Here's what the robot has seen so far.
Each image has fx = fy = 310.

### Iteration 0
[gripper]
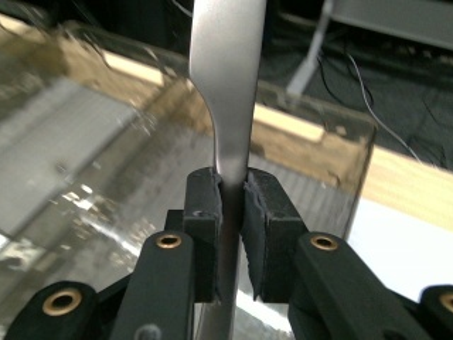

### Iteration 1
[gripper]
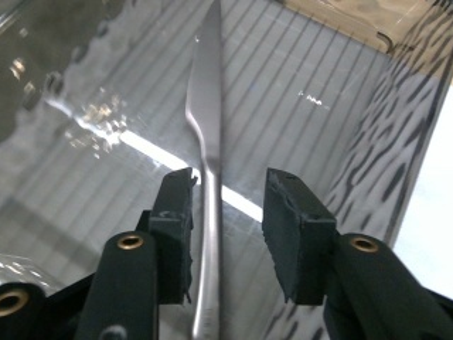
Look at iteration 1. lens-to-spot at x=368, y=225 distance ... 111 mm.

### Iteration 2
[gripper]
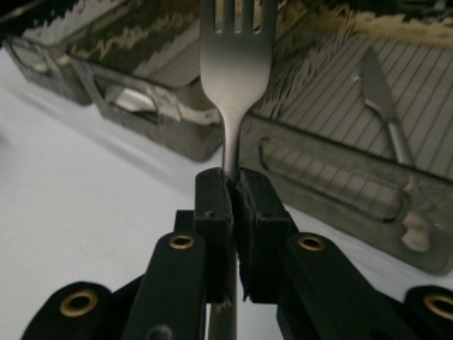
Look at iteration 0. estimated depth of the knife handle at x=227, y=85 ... 85 mm.

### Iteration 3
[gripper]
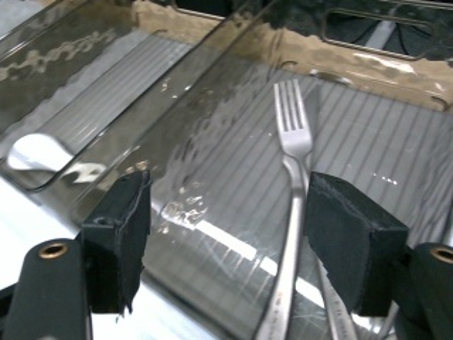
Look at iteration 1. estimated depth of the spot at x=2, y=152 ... 140 mm.

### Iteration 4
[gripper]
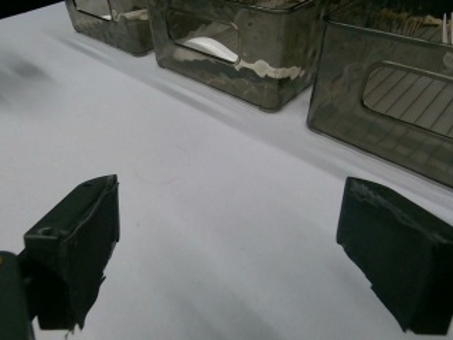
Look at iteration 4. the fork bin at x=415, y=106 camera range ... 247 mm.
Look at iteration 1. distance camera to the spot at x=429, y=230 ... 177 mm.
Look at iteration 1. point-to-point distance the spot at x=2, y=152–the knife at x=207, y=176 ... 103 mm.
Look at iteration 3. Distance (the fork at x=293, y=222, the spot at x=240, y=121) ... 106 mm.
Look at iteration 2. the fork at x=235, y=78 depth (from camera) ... 88 mm.
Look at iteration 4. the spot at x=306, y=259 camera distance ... 155 mm.
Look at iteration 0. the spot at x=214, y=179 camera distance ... 90 mm.
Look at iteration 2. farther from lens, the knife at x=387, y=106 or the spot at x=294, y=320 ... The knife at x=387, y=106.
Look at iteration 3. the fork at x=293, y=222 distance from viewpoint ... 217 mm.
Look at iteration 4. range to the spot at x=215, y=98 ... 263 mm.
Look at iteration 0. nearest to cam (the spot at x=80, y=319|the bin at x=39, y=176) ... The spot at x=80, y=319.
